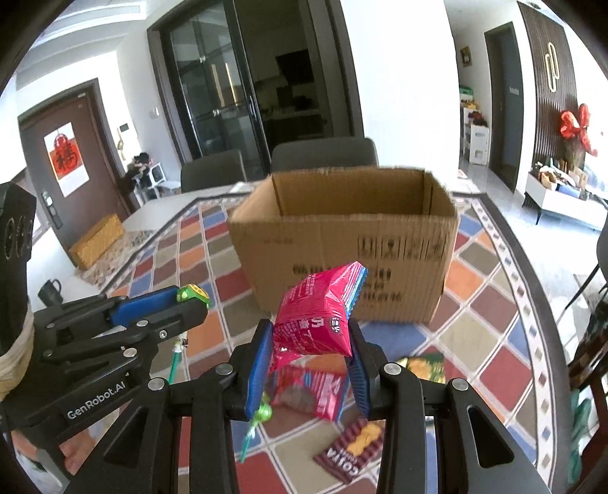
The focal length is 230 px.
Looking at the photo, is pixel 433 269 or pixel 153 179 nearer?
pixel 433 269

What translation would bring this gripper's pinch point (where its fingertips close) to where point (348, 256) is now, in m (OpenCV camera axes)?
(0.038, -0.042, 0.090)

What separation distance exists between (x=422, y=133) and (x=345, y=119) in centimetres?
51.9

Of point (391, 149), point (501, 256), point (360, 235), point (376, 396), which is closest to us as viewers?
point (376, 396)

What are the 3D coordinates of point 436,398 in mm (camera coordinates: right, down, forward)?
(45, 47, 62)

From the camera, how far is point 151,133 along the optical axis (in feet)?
5.210

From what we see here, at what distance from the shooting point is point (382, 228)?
0.622 feet

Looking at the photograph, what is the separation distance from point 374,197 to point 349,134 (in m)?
1.343

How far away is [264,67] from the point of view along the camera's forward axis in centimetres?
263.8

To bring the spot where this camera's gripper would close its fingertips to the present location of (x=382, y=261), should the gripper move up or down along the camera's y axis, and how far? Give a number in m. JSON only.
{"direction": "up", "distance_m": 0.037}

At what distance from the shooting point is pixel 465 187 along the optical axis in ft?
1.760

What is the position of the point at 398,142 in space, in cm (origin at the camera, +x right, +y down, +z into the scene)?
(54.5, -71.9, 120.1)

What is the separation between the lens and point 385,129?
3.845 ft

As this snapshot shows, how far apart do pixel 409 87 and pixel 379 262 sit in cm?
132.4

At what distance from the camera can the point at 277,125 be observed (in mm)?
3142

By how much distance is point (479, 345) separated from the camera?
0.723 feet

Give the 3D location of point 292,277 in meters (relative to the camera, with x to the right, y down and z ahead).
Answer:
(-0.016, 0.017, 0.258)

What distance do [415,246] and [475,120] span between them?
3.705 metres

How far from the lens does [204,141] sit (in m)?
1.707

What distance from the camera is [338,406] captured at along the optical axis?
20.5 cm

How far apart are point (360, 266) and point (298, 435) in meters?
0.193

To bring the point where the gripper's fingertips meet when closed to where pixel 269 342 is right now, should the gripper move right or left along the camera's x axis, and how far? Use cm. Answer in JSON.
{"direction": "left", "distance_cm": 1.8}

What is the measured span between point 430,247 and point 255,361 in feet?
0.570

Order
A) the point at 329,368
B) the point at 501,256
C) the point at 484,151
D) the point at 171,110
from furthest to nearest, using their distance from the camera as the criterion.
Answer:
the point at 484,151
the point at 171,110
the point at 501,256
the point at 329,368

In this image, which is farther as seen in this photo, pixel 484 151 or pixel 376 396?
pixel 484 151

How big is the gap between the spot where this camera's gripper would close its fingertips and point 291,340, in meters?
0.025

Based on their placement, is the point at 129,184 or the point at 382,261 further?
the point at 129,184
